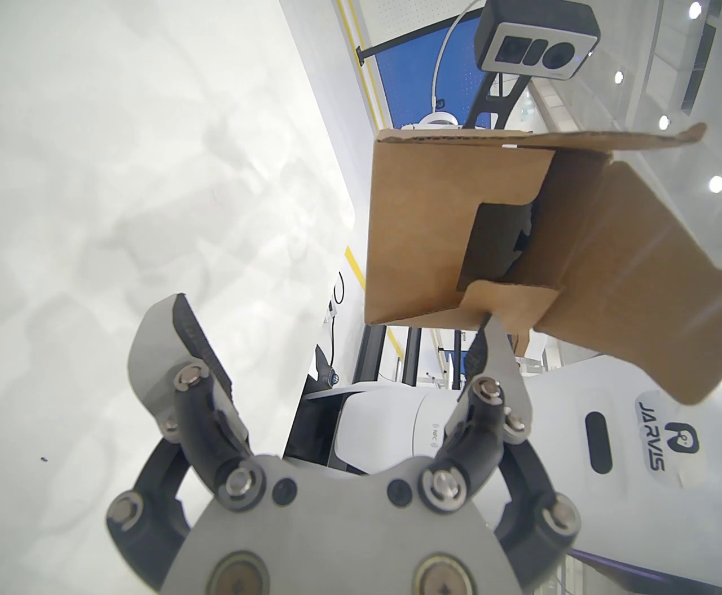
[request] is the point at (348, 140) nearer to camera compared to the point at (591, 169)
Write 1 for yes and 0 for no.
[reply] 0
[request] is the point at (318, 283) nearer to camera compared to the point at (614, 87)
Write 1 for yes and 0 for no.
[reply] 1
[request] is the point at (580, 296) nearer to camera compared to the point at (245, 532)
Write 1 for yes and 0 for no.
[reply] 0
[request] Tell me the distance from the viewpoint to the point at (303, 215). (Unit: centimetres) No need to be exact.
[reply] About 46 centimetres.
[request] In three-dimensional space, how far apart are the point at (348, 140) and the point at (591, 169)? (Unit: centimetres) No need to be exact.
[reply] ~249 centimetres
